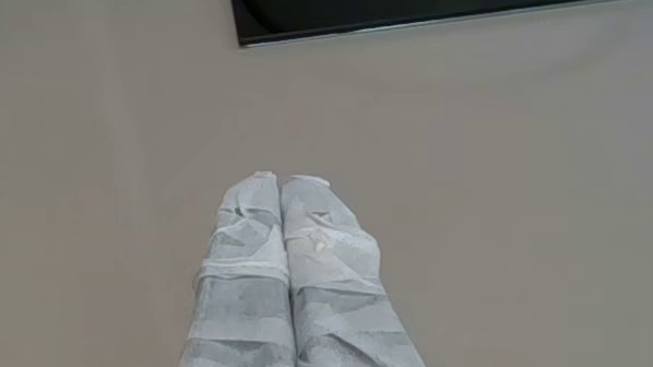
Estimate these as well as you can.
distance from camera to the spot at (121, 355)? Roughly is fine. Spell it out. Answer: Twenty-seven centimetres.
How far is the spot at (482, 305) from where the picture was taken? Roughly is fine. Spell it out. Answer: Twenty-nine centimetres.
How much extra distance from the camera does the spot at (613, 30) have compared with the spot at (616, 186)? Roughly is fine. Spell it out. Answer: Seven centimetres.
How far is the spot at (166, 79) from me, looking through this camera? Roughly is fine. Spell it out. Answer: Thirty-eight centimetres.
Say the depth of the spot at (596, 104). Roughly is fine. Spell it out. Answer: Thirty-seven centimetres.
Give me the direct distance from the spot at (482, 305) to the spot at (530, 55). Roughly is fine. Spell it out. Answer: Sixteen centimetres.
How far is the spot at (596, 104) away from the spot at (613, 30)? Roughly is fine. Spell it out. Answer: Six centimetres.
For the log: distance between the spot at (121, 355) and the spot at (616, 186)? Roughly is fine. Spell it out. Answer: Twenty-three centimetres.
